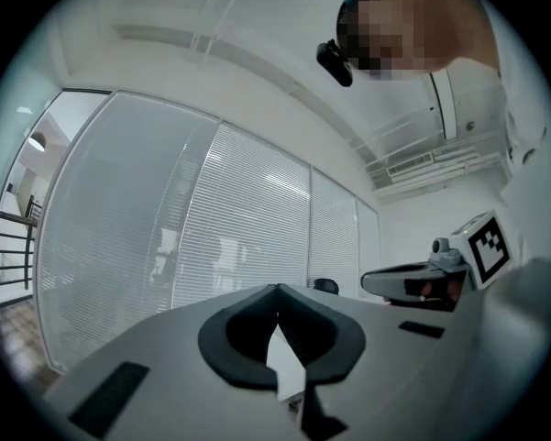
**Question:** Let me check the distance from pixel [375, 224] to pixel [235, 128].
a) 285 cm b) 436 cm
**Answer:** a)

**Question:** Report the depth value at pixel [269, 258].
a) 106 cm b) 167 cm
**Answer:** a)

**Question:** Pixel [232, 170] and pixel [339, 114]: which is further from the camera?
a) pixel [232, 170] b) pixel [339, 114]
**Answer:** b)

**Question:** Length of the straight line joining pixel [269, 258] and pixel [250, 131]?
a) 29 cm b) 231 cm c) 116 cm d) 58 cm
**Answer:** c)

